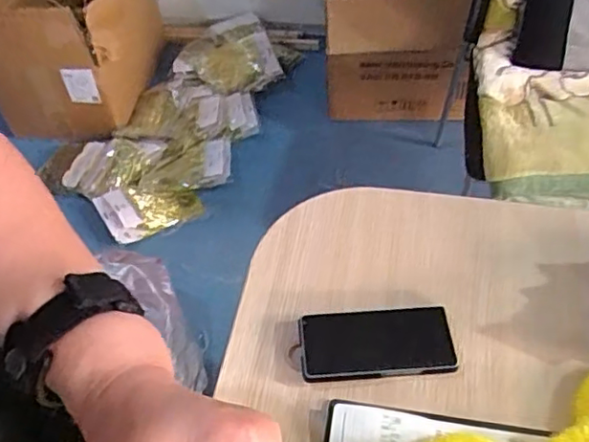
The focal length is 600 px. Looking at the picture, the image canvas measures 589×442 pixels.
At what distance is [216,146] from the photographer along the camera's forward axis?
1.730m

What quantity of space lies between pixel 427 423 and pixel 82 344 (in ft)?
1.322

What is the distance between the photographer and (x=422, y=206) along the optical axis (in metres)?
0.764

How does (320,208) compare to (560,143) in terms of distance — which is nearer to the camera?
(320,208)

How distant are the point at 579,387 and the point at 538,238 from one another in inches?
7.37

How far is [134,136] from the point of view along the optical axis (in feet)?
5.894

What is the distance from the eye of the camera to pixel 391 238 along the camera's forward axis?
2.433ft

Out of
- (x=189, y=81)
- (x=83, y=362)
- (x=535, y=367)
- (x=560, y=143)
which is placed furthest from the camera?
(x=189, y=81)

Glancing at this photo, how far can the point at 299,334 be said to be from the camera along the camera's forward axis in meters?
0.664

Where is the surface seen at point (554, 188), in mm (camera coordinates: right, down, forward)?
(492, -61, 1140)

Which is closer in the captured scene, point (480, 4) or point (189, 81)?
point (480, 4)

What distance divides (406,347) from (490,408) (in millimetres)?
102

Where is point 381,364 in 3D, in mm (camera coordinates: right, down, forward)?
(91, 151, 634)

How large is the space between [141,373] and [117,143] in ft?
5.228

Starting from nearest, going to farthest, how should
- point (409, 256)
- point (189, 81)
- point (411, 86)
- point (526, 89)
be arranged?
1. point (409, 256)
2. point (526, 89)
3. point (411, 86)
4. point (189, 81)

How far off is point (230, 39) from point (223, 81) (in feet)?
0.563

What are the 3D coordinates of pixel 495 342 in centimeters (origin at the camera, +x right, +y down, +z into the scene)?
(22.0, 13.3, 65.9)

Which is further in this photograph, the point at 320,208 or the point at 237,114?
the point at 237,114

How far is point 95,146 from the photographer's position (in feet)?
5.818

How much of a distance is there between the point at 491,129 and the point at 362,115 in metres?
0.682

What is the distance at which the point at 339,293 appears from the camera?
2.306 feet

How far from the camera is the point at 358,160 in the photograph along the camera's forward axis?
1825 mm

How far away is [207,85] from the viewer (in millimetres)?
1876
